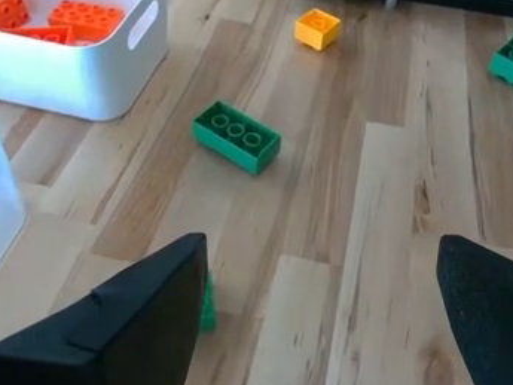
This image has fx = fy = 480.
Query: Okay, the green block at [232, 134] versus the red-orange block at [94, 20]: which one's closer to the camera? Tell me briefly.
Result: the green block
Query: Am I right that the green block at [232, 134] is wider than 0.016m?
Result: Yes.
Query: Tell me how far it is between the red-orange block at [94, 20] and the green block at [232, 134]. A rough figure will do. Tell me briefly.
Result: About 0.20m.
